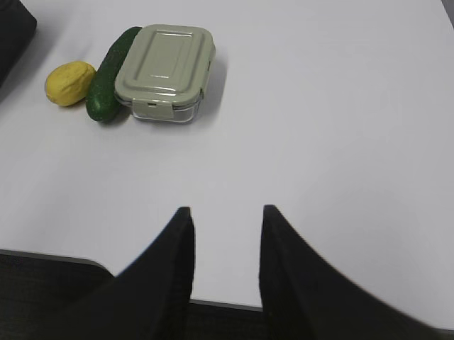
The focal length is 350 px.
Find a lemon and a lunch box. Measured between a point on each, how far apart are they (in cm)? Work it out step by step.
Lemon: at (68, 81), depth ≈ 43.4 cm
Lunch box: at (161, 81), depth ≈ 40.4 cm
Offset across the image ≈ 12.0 cm
Depth offset = 43.4 - 40.4 = 3.0 cm
Distance = √(offset across the image² + depth offset²) = √(12.0² + 3.0²) = 12.4 cm
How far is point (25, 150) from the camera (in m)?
0.422
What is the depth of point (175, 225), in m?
0.101
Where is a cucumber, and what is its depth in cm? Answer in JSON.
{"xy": [103, 106], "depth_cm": 41.7}
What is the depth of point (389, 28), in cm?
53.4
